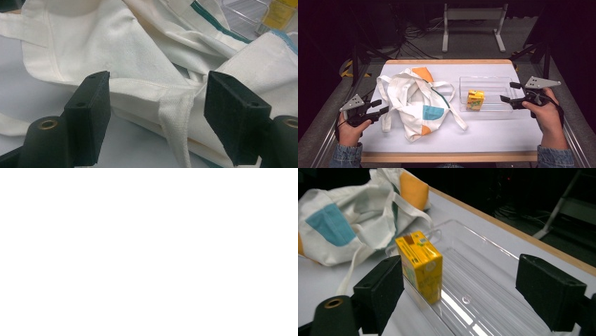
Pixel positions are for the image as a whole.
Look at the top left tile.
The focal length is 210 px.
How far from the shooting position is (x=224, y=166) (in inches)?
7.08

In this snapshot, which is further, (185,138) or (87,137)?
(185,138)

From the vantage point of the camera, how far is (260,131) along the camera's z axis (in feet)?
0.255

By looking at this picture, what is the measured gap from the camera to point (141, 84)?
166 millimetres

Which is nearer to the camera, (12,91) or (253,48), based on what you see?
(253,48)

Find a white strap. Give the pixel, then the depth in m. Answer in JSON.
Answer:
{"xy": [174, 122], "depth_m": 0.130}

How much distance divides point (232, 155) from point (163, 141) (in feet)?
0.443

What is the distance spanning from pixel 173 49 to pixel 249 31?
0.171 meters

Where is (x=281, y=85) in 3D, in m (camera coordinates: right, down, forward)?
(0.100, 0.001, 0.158)

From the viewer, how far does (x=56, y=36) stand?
0.226 metres

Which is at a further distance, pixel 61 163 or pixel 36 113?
pixel 36 113

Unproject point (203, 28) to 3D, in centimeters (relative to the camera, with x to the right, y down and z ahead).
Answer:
(7.8, -7.9, 30.0)

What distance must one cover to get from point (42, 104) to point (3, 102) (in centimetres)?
4.4

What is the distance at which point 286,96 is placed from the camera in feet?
0.530

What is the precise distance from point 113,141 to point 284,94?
158 mm

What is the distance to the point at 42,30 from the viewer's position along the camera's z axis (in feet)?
0.689

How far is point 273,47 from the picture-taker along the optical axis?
180 mm

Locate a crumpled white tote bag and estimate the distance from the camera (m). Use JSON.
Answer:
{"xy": [134, 51], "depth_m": 0.196}

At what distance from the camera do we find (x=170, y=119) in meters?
0.132
